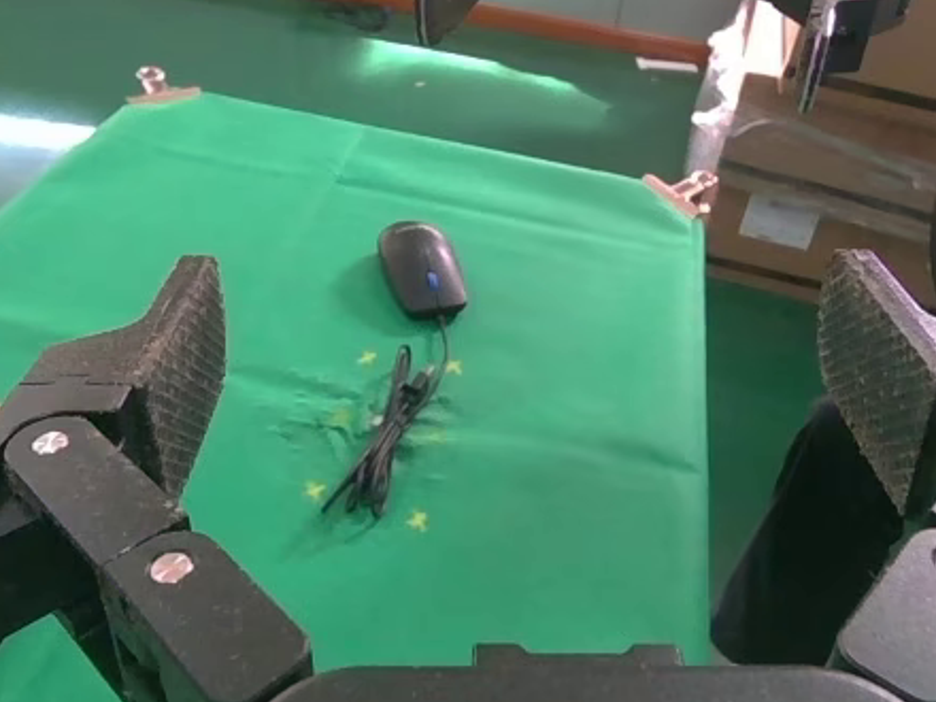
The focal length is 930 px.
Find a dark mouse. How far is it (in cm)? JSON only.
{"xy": [422, 271], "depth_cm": 73.0}
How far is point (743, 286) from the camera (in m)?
2.10
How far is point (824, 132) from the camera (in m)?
1.86
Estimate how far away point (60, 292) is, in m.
0.71
